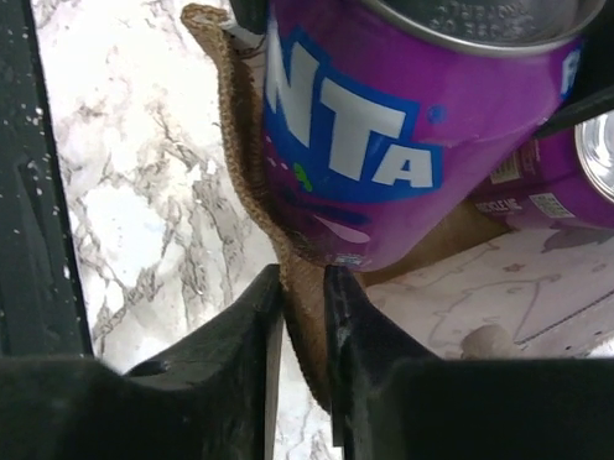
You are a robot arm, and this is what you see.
Input: Tell me the along-axis distance from the gripper's tips to the canvas bag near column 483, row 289.
1) 15 centimeters
2) 3 centimeters
3) 32 centimeters
4) 7 centimeters
Output: 2)
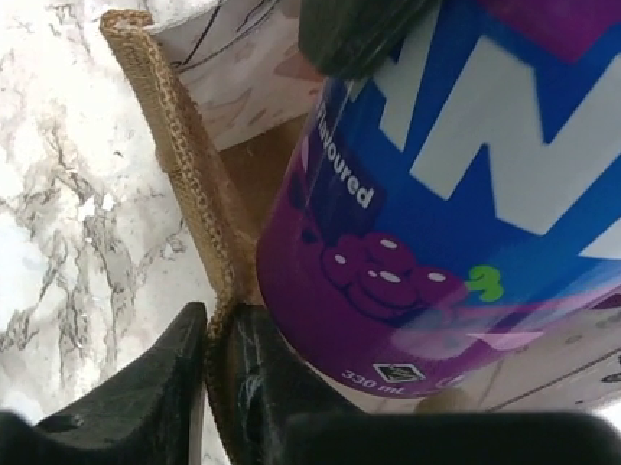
Input: Tell me the along-axis distance from the gripper's tips to the canvas bag near column 224, row 85.
1) 7 centimeters
2) 12 centimeters
3) 4 centimeters
Output: 1)
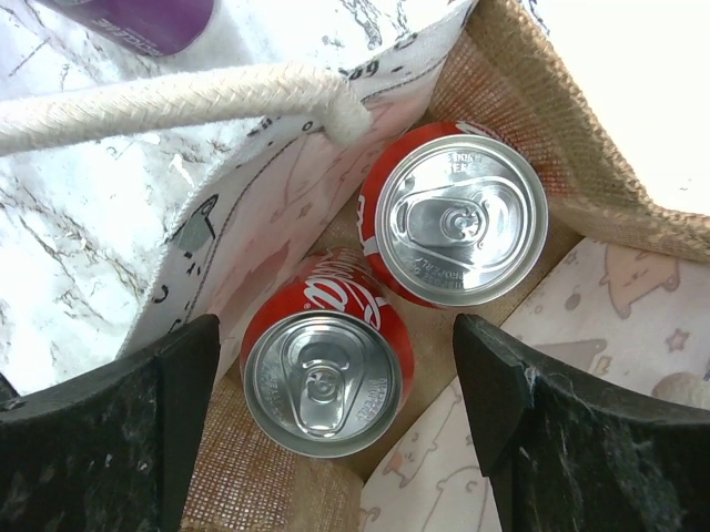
Input: Tell me the along-axis distance from the gripper's tips to the purple Fanta can.
1) 13 centimeters
2) 7 centimeters
Output: 1)
